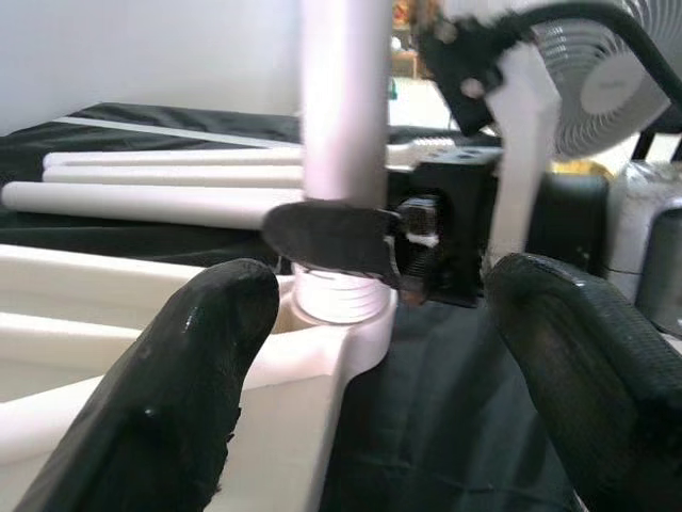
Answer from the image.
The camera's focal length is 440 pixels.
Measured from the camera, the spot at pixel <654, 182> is 4.8 inches away.
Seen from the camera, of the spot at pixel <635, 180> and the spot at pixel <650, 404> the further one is the spot at pixel <635, 180>.
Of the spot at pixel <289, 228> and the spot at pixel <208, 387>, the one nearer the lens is the spot at pixel <208, 387>.
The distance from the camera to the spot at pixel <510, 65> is 5.1 inches.
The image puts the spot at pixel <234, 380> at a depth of 2.9 inches.
